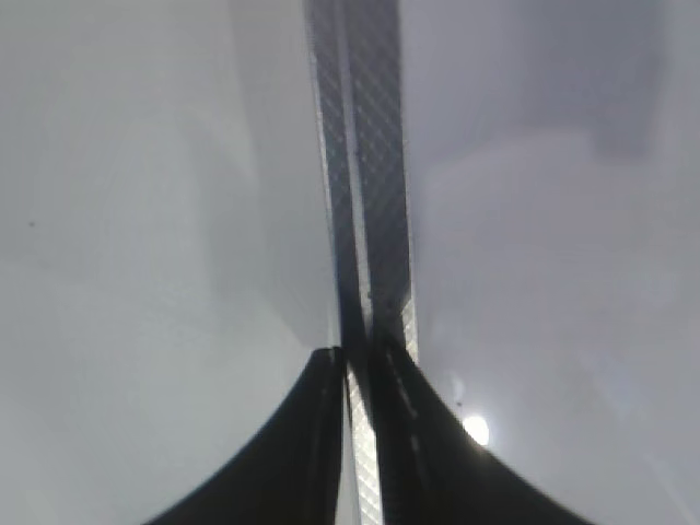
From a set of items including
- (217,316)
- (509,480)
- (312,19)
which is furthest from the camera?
(217,316)

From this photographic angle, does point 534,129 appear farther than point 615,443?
No

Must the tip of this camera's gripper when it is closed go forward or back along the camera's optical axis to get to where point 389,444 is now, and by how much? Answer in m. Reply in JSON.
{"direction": "back", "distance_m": 0.030}

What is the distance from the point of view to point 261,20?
0.356 ft

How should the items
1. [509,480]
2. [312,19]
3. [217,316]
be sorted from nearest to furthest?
[509,480]
[312,19]
[217,316]

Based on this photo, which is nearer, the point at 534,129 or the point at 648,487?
the point at 534,129

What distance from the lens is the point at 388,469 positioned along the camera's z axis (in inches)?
3.64

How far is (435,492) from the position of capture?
67mm

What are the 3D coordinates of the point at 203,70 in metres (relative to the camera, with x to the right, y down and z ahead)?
(-0.030, -0.036, 0.113)

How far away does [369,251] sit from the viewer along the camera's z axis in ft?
0.393

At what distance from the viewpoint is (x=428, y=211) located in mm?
118

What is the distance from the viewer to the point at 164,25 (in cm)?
11.0

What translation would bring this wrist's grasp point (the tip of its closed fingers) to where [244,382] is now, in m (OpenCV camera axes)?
(-0.029, 0.003, 0.016)

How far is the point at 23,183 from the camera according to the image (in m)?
0.121

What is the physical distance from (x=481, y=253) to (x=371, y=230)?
1.03 inches

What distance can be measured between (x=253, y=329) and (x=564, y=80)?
0.292 feet

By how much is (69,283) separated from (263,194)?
0.172ft

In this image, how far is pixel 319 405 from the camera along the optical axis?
90 millimetres

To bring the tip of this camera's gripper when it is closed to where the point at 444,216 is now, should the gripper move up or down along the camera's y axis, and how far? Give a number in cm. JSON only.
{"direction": "up", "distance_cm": 3.8}

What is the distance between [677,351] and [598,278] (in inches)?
1.10

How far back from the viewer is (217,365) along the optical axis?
0.443 ft

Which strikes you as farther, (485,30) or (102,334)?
(102,334)

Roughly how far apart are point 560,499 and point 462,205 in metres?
0.086

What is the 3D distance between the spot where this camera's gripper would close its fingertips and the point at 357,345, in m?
0.010

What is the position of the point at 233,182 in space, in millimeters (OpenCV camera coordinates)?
(-26, -14, 119)

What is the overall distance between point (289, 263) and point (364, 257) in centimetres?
1.8

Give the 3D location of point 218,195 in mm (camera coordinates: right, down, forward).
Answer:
(-30, -11, 121)
